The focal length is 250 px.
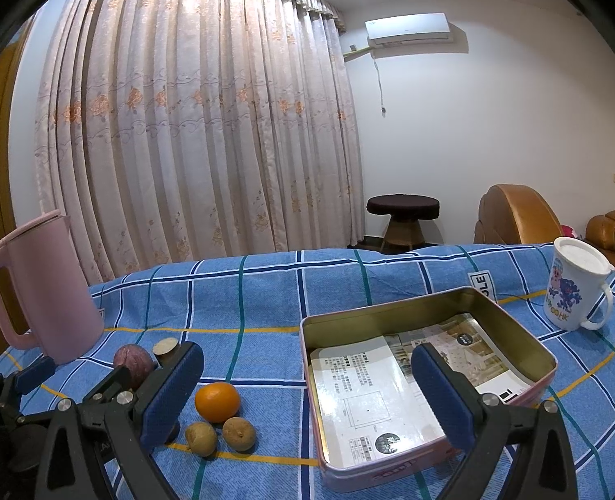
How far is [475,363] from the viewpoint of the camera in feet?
0.614

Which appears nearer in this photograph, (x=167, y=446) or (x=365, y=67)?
(x=167, y=446)

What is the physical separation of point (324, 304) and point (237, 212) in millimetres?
1123

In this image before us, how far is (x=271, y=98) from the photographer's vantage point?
1.347 m

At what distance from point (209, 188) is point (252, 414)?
1.121m

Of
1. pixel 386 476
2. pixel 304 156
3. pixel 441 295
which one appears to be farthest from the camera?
pixel 304 156

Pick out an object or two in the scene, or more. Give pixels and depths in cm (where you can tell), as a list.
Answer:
- white lidded mug [576,290]
- flowered curtain [197,132]: 101.9 cm
- brown leather armchair [516,215]: 86.6 cm
- wall air conditioner [407,29]
- dark round stool [403,218]: 188.4 cm
- blue checked cloth [262,292]: 30.3 cm

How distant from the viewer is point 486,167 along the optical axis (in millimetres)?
1783

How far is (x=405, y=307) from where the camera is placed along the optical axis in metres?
0.237

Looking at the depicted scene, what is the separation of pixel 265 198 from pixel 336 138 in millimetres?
976

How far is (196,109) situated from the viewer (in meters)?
0.980

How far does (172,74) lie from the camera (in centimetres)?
86.5

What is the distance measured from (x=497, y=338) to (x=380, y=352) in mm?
131

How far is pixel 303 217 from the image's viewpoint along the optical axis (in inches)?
68.49

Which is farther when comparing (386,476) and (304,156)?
(304,156)

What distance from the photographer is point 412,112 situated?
197.1 centimetres

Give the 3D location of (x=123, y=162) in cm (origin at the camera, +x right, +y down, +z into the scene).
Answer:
(-74.3, -37.5, 78.3)

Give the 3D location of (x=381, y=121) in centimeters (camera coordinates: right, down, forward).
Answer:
(71.5, -126.3, 215.3)
